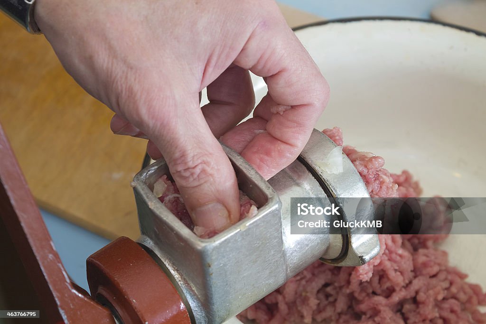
the piece of onion at (332, 162) grip opening: 1.0 centimetres
the piece of onion at (332, 162) camera depth: 36.4 centimetres
